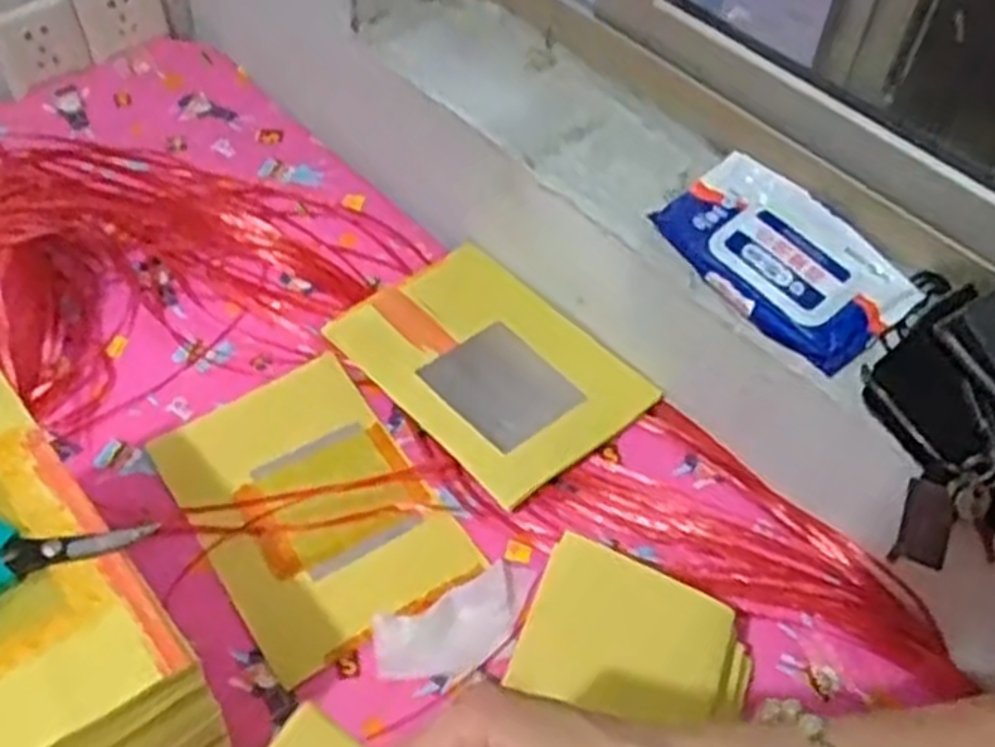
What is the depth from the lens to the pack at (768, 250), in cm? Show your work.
Edges: (696, 178), (873, 341)
Actual span across the line of sight ≈ 16.6 cm
Span in the image = √((873 − 696)² + (341 − 178)²) = 241 px
Focal length ≈ 1000 px
Distance from the camera = focal length × actual span ÷ span in the image = 1000 × 16.6 ÷ 241 = 68.9 cm
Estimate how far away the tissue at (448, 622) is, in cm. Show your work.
Edges: (374, 654), (535, 580)
Actual span across the line of sight ≈ 11.9 cm
Span in the image = √((535 − 374)² + (654 − 580)²) = 177 px
Distance from the camera = focal length × actual span ÷ span in the image = 1000 × 11.9 ÷ 177 = 67.2 cm
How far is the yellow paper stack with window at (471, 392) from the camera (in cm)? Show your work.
Edges: (406, 281), (587, 455)
Actual span across the line of sight ≈ 20.2 cm
Span in the image = √((587 − 406)² + (455 − 281)²) = 251 px
Distance from the camera = focal length × actual span ÷ span in the image = 1000 × 20.2 ÷ 251 = 80.5 cm
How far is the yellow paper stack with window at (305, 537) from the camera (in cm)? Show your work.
Edges: (224, 405), (368, 631)
Actual span across the line of sight ≈ 19.8 cm
Span in the image = √((368 − 224)² + (631 − 405)²) = 268 px
Distance from the camera = focal length × actual span ÷ span in the image = 1000 × 19.8 ÷ 268 = 73.9 cm
